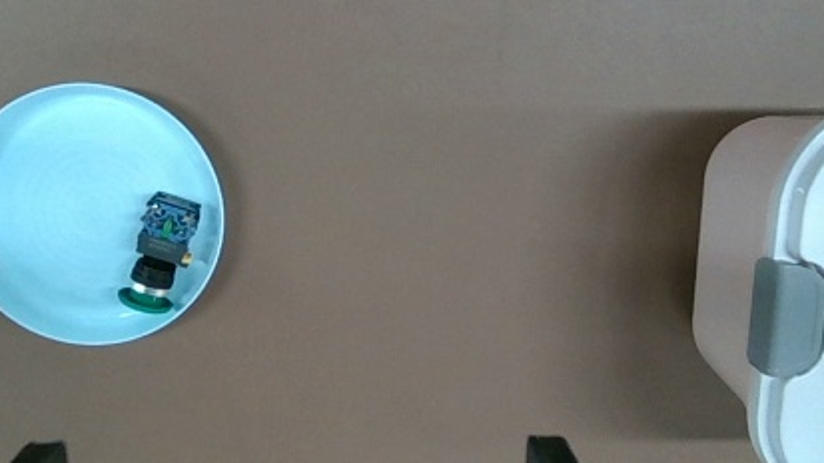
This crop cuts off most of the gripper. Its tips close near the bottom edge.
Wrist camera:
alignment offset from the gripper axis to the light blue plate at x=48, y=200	Left 20 centimeters / up 0 centimeters
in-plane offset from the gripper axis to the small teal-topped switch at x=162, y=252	Left 12 centimeters / down 3 centimeters
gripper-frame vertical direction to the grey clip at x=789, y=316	Down
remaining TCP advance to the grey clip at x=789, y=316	24 centimeters
